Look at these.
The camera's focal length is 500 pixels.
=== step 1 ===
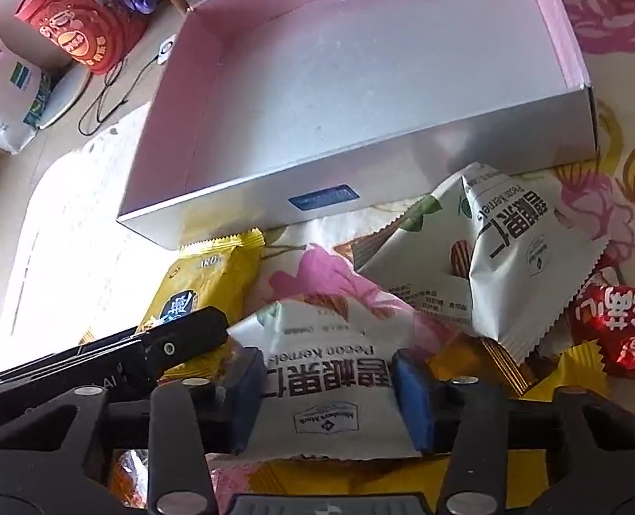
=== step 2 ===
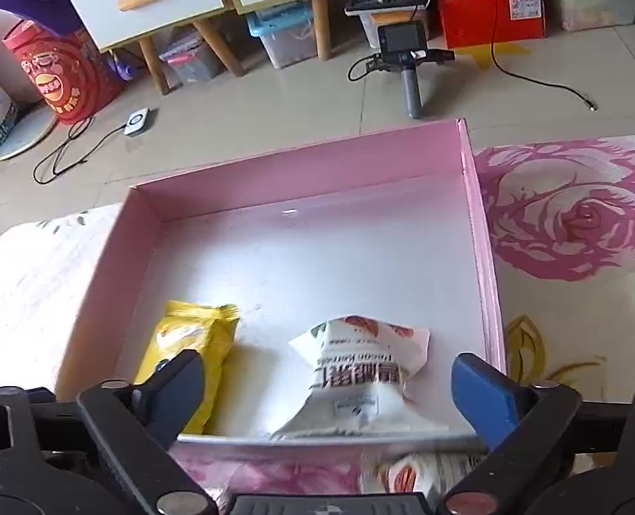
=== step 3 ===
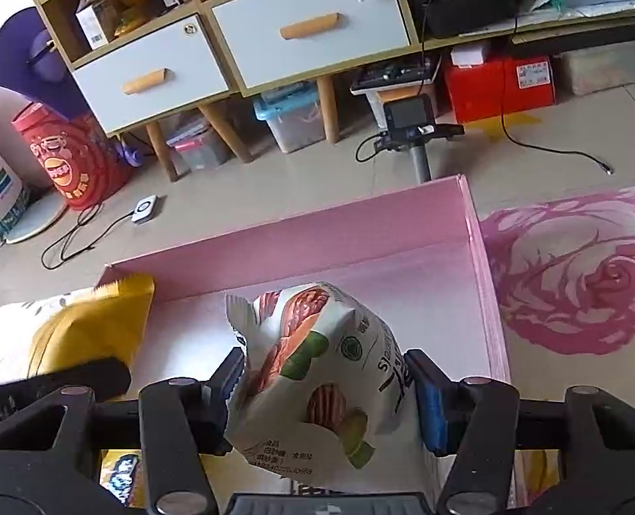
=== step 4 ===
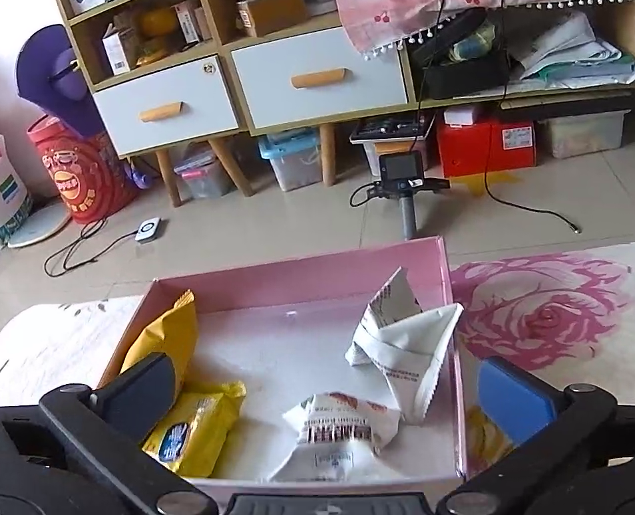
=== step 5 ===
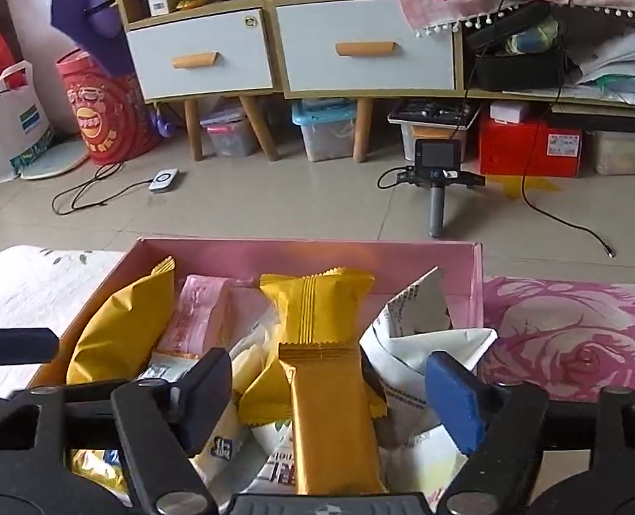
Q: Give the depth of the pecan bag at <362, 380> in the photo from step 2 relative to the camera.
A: 8.2 in
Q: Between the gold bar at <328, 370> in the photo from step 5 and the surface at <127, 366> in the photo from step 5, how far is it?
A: 4.9 in
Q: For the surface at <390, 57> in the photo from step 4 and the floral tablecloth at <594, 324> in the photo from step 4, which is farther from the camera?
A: The surface at <390, 57> in the photo from step 4
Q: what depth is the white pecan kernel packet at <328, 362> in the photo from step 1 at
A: 5.1 in
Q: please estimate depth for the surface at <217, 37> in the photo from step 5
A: 39.7 in
